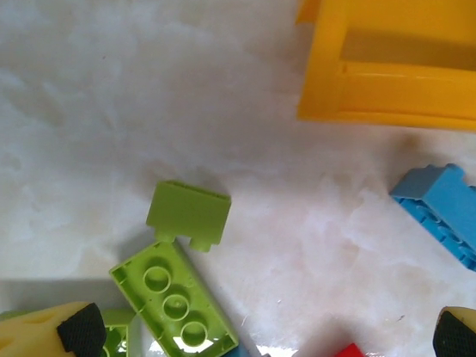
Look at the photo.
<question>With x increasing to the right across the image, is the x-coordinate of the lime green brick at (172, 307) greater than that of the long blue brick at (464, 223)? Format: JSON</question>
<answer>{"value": "no"}</answer>
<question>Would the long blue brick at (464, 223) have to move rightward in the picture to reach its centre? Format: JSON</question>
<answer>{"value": "no"}</answer>
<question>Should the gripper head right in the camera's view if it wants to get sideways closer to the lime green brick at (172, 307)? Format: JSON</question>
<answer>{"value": "no"}</answer>
